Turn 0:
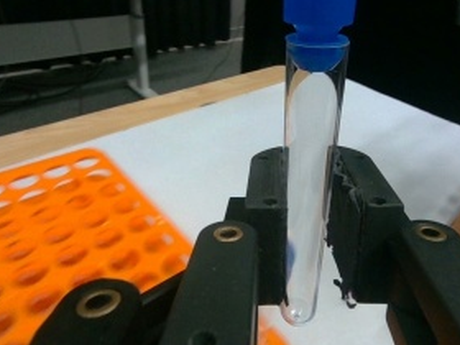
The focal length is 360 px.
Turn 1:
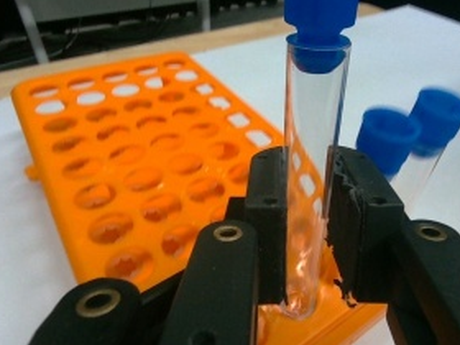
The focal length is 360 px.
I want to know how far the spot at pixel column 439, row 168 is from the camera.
About 0.260 m
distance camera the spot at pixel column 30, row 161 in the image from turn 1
About 0.266 m
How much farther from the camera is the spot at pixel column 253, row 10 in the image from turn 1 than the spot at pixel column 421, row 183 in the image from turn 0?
2.023 m
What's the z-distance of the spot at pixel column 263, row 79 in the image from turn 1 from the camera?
About 0.364 m
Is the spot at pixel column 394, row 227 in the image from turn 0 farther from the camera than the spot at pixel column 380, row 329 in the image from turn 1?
No
